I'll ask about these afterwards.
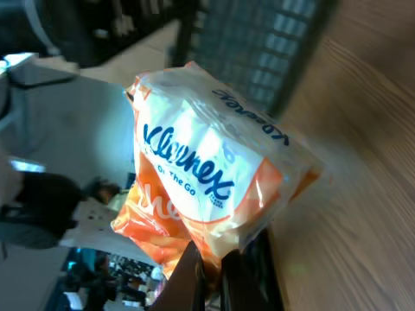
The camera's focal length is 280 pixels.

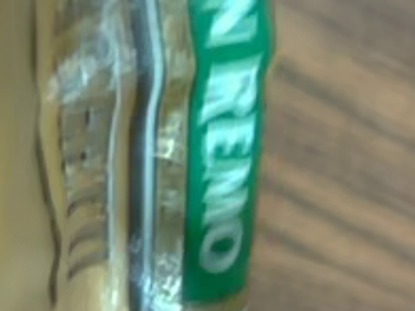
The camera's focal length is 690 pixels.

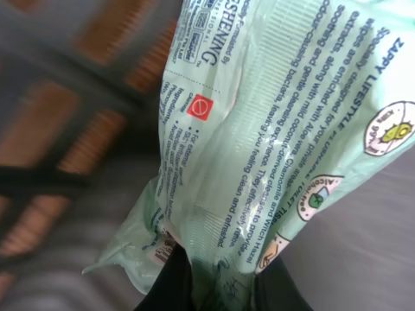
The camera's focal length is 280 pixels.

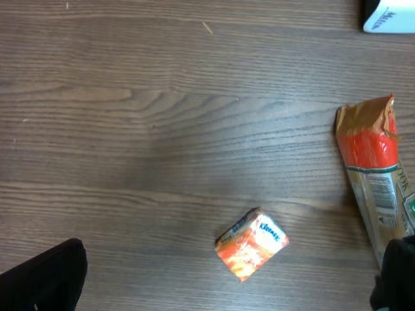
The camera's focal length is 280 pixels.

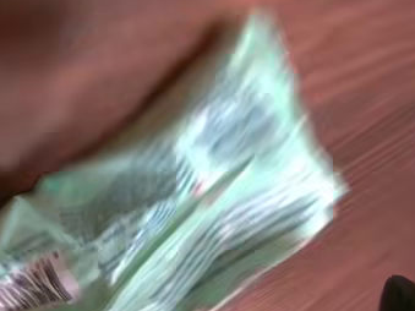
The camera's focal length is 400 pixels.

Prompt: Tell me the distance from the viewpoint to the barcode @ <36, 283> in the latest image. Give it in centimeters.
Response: around 12.1 centimetres

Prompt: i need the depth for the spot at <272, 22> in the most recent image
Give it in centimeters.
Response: around 13.9 centimetres

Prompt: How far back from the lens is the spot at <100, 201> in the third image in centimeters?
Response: around 11.5 centimetres

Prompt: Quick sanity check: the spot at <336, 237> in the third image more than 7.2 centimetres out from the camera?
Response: yep

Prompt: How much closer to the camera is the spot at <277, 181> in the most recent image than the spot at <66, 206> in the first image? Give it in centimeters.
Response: 23.5 centimetres

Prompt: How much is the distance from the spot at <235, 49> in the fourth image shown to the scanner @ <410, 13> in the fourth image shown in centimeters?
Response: around 19.6 centimetres

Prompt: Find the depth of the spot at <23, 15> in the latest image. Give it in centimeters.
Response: around 10.0 centimetres

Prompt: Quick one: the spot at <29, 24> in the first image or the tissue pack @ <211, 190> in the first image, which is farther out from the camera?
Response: the spot at <29, 24> in the first image

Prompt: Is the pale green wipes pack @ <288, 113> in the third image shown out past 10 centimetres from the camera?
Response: nope

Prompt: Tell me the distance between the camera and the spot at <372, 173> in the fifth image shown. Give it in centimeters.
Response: around 19.8 centimetres

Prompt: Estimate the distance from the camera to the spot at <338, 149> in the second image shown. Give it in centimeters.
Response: around 16.0 centimetres

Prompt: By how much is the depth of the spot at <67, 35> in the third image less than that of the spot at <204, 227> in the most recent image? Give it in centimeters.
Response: 8.5 centimetres

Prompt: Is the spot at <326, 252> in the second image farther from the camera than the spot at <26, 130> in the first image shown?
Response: nope

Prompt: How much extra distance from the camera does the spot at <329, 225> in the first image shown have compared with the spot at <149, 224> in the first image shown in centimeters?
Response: around 28.3 centimetres

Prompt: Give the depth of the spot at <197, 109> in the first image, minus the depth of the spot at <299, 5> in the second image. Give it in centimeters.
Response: -6.0 centimetres

